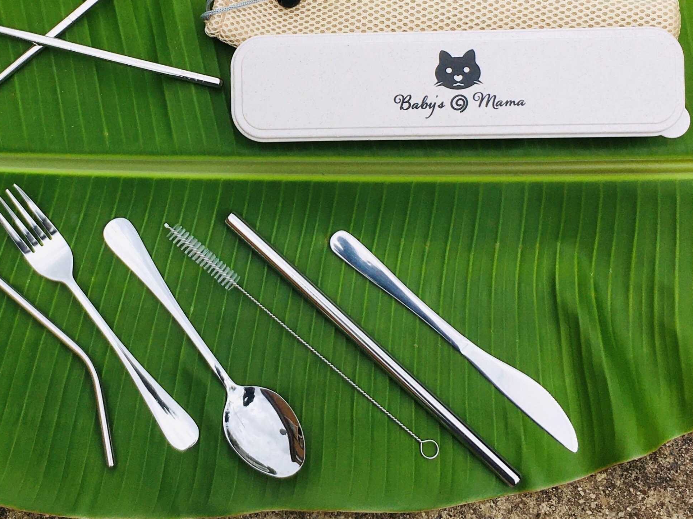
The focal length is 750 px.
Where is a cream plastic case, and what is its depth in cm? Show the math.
Position in the image: (460, 85)
Edge pixels: (230, 88), (680, 82)
Size in pixels = sqrt((680 - 230)^2 + (88 - 82)^2) = 450 px
Real size ≈ 23.9 cm
Distance = focal length * real size / size in pixels = 750 * 23.9 / 450 = 39.8 cm
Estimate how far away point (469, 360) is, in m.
0.403
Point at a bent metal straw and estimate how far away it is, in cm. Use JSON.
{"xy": [20, 302], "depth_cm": 40.4}
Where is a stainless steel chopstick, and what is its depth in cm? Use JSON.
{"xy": [78, 48], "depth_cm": 41.3}
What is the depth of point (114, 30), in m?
0.421
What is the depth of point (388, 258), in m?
0.412
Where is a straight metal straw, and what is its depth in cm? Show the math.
Position in the image: (375, 351)
Edge pixels: (228, 216), (517, 483)
Size in pixels = sqrt((517 - 228)^2 + (483 - 216)^2) = 393 px
Real size ≈ 21.2 cm
Distance = focal length * real size / size in pixels = 750 * 21.2 / 393 = 40.5 cm
